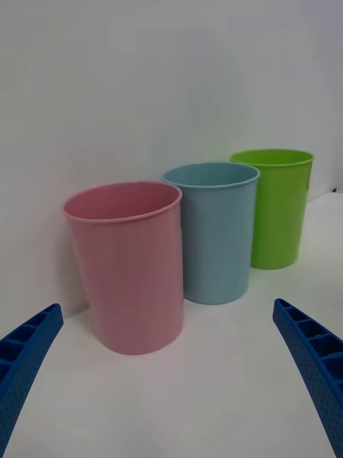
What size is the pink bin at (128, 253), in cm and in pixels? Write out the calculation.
Real span ≈ 26.4 cm
Edge pixels: (122, 183), (124, 354)
Span in pixels = √((124 - 122)² + (354 - 183)²) = 171 px
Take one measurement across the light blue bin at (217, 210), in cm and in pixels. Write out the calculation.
Real span ≈ 26.7 cm
Edge pixels: (211, 162), (211, 303)
Span in pixels = 303 - 162 = 141 px
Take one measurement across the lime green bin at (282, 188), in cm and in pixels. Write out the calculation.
Real span ≈ 26.7 cm
Edge pixels: (272, 149), (272, 268)
Span in pixels = 268 - 149 = 119 px
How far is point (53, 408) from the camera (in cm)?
35.4
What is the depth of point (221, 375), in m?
0.378
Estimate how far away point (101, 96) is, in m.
0.425
